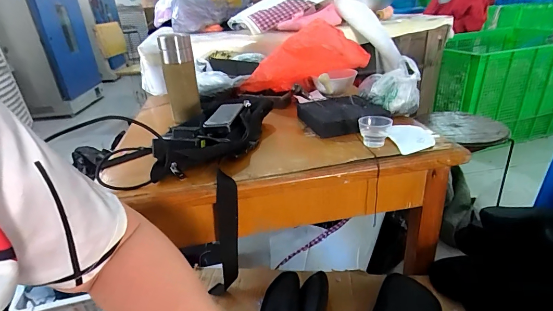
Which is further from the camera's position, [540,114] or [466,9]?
[466,9]

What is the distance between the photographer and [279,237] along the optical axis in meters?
1.154

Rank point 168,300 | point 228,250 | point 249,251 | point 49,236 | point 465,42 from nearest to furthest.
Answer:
point 49,236 → point 168,300 → point 228,250 → point 249,251 → point 465,42

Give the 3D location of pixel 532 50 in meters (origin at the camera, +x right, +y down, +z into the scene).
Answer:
(1.267, -0.518, 1.585)

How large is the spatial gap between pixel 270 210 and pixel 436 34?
99.2 centimetres

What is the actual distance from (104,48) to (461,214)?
250.9 cm

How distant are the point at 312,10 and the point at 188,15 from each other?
0.473 meters

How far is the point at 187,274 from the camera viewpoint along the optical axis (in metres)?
0.311

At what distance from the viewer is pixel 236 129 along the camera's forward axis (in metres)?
0.595

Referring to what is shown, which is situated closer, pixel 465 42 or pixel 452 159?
pixel 452 159

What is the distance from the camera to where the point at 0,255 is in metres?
0.190

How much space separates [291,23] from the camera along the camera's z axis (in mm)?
975

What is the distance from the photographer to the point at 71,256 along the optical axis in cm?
25.7

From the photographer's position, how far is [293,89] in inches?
26.63

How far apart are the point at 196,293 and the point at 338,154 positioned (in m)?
0.331

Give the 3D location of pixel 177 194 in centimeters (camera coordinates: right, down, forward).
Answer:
(-14.8, 5.8, 47.9)

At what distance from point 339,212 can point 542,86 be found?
180.1 centimetres

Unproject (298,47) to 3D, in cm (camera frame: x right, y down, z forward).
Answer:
(5.2, -25.7, 76.1)

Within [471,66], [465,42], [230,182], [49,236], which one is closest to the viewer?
[49,236]

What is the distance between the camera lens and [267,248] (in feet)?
3.779

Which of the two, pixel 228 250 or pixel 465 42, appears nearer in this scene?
pixel 228 250

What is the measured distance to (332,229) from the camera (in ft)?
3.399

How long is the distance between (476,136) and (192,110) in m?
0.783
